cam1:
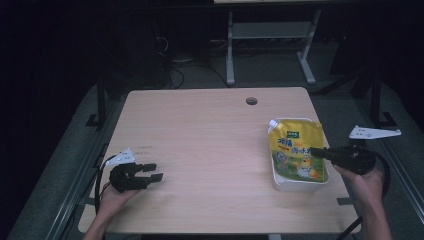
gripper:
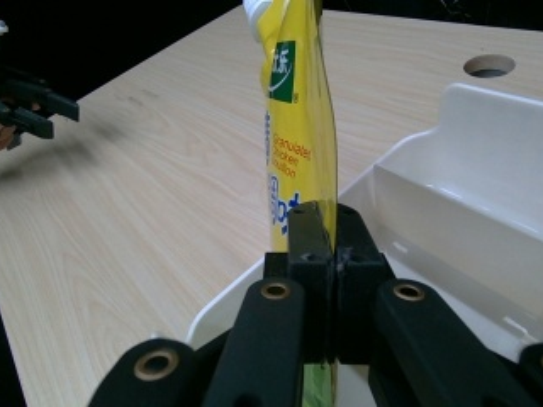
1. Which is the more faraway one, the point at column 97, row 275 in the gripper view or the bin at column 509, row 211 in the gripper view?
The point at column 97, row 275 in the gripper view.
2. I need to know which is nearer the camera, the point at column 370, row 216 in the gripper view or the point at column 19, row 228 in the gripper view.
The point at column 370, row 216 in the gripper view.
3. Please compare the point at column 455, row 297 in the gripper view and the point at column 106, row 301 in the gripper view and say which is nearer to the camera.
The point at column 455, row 297 in the gripper view.
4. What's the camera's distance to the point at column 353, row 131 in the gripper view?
37.6 centimetres.
